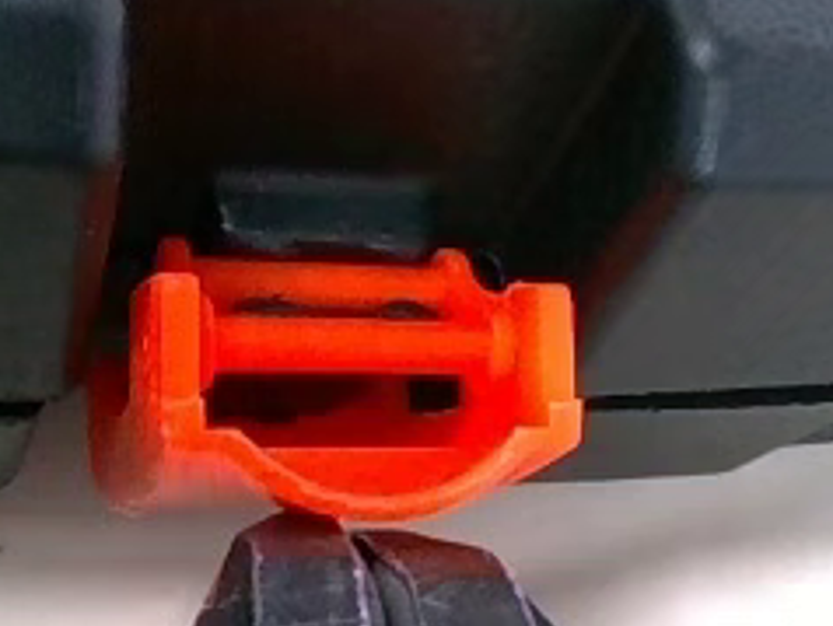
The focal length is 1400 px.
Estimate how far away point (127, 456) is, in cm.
8.7
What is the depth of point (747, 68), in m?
0.070
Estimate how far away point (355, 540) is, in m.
0.087
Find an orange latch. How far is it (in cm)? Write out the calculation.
Position in the image: (344, 389)
Endpoints: (333, 515), (339, 263)
Size in pixels = √((339 - 333)² + (515 - 263)²) = 252 px
Physical size ≈ 1.5 cm
Depth = focal length × physical size / size in pixels = 1400 × 1.5 / 252 = 8.3 cm
